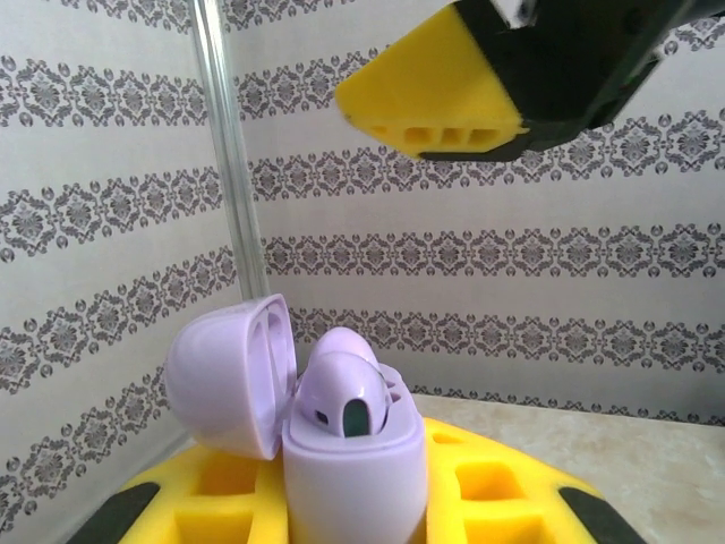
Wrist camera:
Q: The open purple case at x=354, y=470 vs pixel x=147, y=438: is the first one nearer the camera? Write 1 for yes and 0 for no.
A: 1
Q: How far into the scene is pixel x=175, y=431, counting from the camera? Tell me briefly.
A: Measured from the camera, pixel x=175, y=431 is 26.1 inches away.
Q: Has pixel x=503, y=211 got more than 20 inches of space between it and the camera? Write 1 for yes and 0 for no.
A: 1
